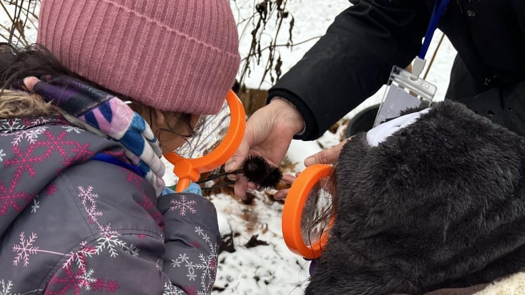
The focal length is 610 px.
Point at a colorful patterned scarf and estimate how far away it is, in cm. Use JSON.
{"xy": [103, 120], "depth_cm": 65.6}
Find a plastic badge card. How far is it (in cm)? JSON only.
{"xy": [404, 95], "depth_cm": 93.1}
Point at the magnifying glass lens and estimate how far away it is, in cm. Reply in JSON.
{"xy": [317, 211], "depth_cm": 74.2}
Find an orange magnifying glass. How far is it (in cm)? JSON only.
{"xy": [214, 138], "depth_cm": 91.4}
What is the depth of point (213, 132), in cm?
92.7
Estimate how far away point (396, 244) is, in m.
0.605
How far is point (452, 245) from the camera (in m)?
0.589
